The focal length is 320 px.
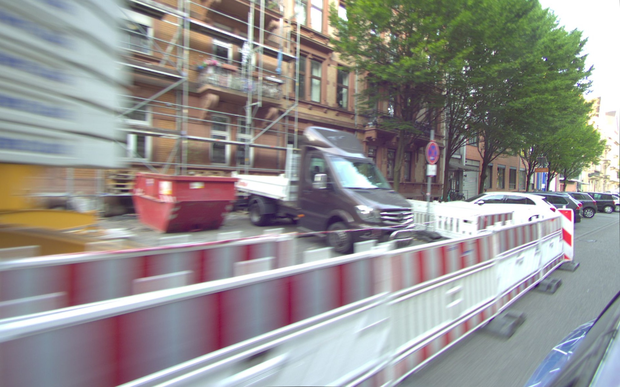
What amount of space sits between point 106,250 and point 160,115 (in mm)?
7200

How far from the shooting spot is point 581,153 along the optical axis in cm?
3072

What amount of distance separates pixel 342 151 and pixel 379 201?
66.0 inches

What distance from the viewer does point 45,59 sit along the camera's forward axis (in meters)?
2.42

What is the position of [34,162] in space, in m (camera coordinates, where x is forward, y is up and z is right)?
(2.37, 0.20, -2.01)

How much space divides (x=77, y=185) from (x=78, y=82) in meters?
9.35

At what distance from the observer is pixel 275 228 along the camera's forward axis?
31.2 ft

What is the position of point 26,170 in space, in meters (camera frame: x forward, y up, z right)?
(2.34, 0.13, -2.03)

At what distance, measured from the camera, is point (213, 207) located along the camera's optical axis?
8358 millimetres

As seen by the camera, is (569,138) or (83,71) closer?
(83,71)

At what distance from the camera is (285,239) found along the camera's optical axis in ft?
26.9

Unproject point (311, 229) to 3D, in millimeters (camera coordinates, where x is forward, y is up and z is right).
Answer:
(7909, -952, 140)

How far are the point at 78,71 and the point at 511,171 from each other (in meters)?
41.4

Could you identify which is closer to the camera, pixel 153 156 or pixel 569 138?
pixel 153 156

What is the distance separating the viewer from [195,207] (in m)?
8.03

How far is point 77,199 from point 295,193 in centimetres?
709

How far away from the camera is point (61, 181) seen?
1002cm

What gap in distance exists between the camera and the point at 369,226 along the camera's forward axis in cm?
655

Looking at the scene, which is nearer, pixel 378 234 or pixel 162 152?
pixel 378 234

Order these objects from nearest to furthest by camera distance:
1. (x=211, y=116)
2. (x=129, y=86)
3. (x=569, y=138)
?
(x=129, y=86) < (x=211, y=116) < (x=569, y=138)

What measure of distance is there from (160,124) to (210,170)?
7.91 ft

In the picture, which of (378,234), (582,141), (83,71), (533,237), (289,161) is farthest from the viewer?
(582,141)

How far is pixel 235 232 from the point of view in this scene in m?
8.58
